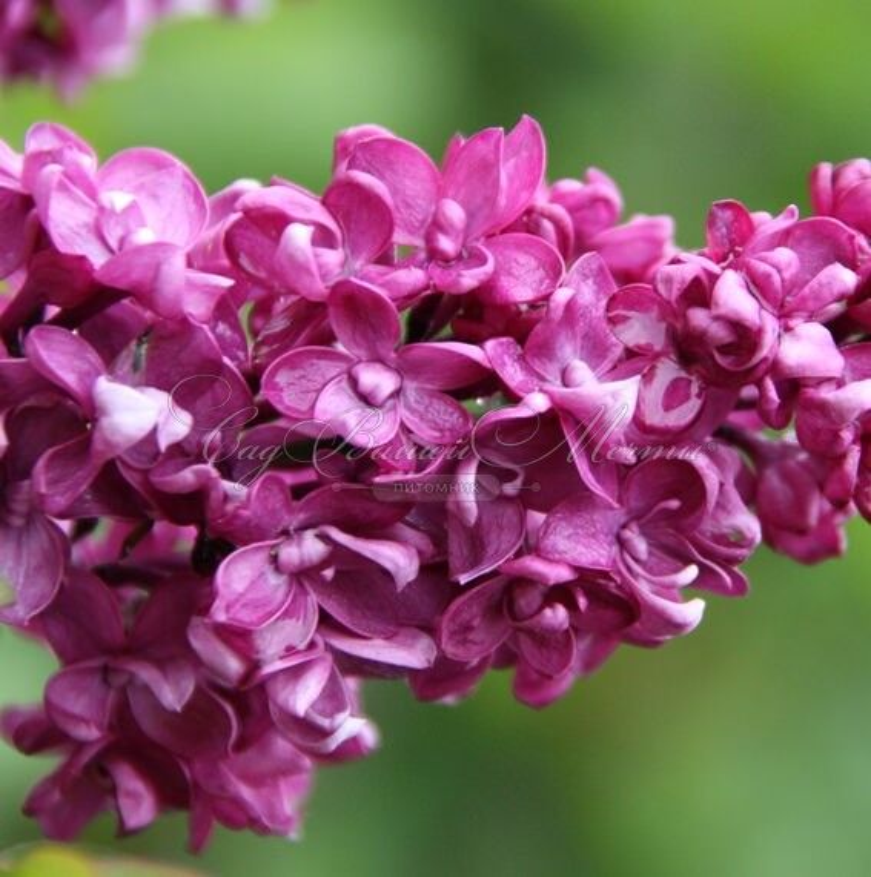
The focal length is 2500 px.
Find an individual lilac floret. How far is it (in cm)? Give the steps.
Pixel: (738, 318)
Opposite edges: (639, 398), (854, 235)
Span in the image = sqrt((854 - 639)^2 + (398 - 235)^2) = 270 px
Actual span: about 2.3 cm
Distance = focal length * actual span / span in the image = 2500 * 2.3 / 270 = 21.3 cm
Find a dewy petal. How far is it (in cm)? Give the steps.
Pixel: (158, 192)
Opposite edges: (114, 155), (202, 229)
Span in the image = sqrt((202 - 114)^2 + (229 - 155)^2) = 115 px
Actual span: about 1.0 cm
Distance = focal length * actual span / span in the image = 2500 * 1.0 / 115 = 21.7 cm
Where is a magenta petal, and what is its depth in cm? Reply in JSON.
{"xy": [521, 169], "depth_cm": 21.9}
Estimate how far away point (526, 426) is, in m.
0.21
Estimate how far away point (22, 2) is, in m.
0.29
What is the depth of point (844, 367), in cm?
21.3
